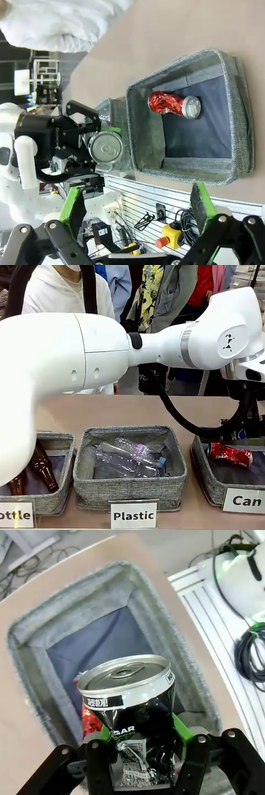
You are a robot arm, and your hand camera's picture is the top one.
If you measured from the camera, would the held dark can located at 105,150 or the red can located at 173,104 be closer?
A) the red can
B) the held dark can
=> B) the held dark can
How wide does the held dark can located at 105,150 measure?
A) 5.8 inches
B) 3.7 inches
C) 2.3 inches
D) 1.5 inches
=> C) 2.3 inches
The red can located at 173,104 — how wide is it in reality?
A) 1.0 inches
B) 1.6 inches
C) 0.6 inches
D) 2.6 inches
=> B) 1.6 inches
